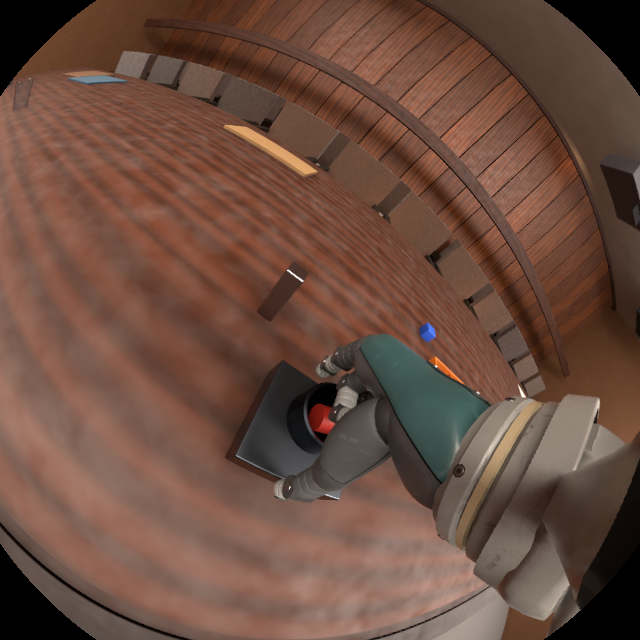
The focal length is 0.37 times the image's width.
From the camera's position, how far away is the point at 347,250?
1.642ft

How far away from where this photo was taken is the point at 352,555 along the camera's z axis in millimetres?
146

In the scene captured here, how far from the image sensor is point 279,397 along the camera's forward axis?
180 millimetres

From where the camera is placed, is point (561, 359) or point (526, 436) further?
point (561, 359)

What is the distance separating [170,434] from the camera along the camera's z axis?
0.137 m

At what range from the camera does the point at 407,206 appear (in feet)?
5.198

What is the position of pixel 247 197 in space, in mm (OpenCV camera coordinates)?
(-136, -229, 385)

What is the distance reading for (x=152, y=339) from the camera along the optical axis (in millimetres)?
167

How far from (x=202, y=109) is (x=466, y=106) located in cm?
248.0

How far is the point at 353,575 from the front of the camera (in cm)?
13.0

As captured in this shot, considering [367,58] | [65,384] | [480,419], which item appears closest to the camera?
[480,419]

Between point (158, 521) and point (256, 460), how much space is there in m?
0.093

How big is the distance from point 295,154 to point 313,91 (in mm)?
1915

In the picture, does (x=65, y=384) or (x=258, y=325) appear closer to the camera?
(x=65, y=384)

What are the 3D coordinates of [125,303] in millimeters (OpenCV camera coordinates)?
(-178, -15, 163)

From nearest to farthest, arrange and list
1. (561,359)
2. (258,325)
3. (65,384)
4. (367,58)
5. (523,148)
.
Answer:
(65,384) → (258,325) → (367,58) → (523,148) → (561,359)

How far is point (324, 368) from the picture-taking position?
20.2cm

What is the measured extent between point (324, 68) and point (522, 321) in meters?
3.981

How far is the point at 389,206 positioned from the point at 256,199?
2140 mm

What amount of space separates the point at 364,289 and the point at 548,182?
3161 millimetres

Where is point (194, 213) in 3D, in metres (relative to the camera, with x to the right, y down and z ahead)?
(-0.179, -0.152, 0.279)

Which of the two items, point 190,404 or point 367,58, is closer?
point 190,404

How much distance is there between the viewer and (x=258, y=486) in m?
0.153
